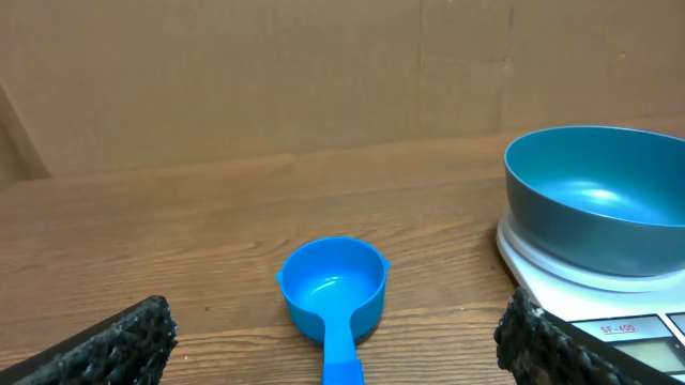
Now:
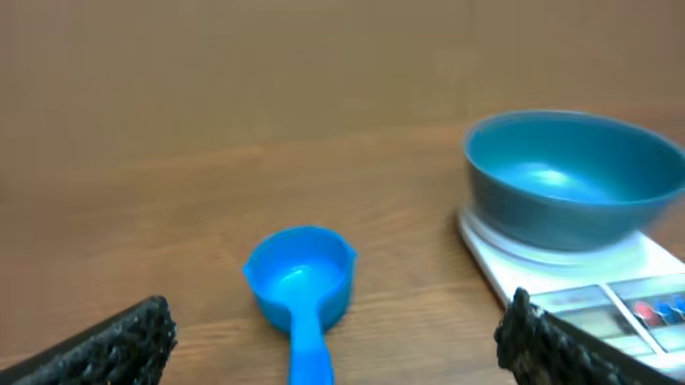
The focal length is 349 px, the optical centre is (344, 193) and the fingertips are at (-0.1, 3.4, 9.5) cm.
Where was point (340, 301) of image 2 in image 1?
[373, 314]
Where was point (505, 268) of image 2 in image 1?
[548, 290]
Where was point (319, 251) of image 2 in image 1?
[352, 263]
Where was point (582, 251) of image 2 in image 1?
[637, 278]
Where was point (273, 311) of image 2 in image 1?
[306, 321]
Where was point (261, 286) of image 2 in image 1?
[294, 295]
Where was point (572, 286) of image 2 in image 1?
[626, 314]
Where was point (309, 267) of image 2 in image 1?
[343, 279]
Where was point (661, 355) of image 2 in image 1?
out of view
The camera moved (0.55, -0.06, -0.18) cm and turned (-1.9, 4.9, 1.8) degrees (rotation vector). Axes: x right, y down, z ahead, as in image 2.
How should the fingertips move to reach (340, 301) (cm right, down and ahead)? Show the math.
In image 1: (373, 314)
Lens distortion: small
Without the rotation = (373, 314) rotated by (1.9, -4.9, -1.8) degrees = (346, 300)
Parallax in x = 346 - 340 = 6 px, too small to triangulate
Depth by eye: about 27.5 cm
Right of the camera = (x - centre x) * depth / focal length = (340 - 344) * 27.5 / 349 = -0.3 cm
Down from the camera = (y - centre y) * depth / focal length = (301 - 193) * 27.5 / 349 = 8.5 cm
From the fingertips = (right, down, depth) - fingertips = (-0.3, 8.5, 27.5) - (-0.1, 3.4, 9.5) = (-0.2, 5.1, 18.0) cm
Would the fingertips close on that exact spot? no
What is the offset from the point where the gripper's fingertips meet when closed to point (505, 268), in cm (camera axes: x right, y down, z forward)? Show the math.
In image 1: (548, 290)
Lens distortion: small
Without the rotation = (548, 290) rotated by (1.9, -4.9, -1.8) degrees = (511, 268)
Parallax in x = 511 - 505 = 6 px, too small to triangulate
Depth by eye: about 29.7 cm
Right of the camera: about 13.9 cm
Down from the camera: about 6.5 cm
From the fingertips = (right, down, depth) - fingertips = (13.9, 6.5, 29.7) - (-0.1, 3.4, 9.5) = (14.0, 3.1, 20.2) cm
Would the fingertips close on that exact spot? no
